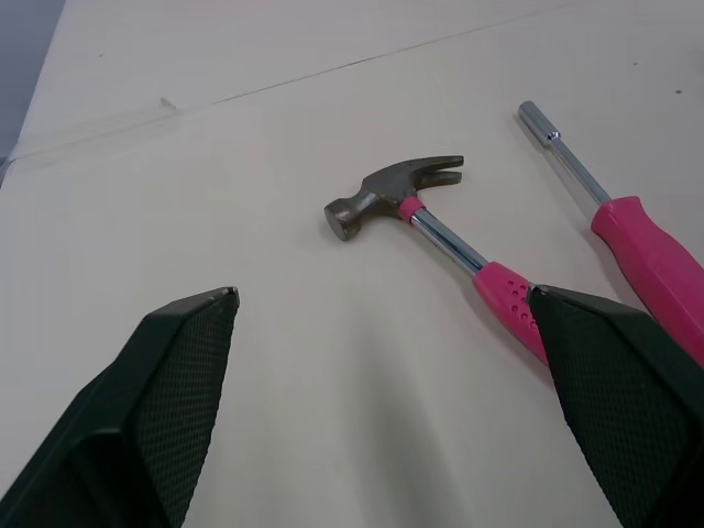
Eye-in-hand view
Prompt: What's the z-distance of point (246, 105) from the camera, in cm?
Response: 30.9 centimetres from the camera.

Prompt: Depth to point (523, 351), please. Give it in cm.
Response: Estimated at 16.8 centimetres.

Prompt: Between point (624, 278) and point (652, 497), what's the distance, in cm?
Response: Best guess: 13.9 centimetres.

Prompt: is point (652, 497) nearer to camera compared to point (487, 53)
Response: Yes

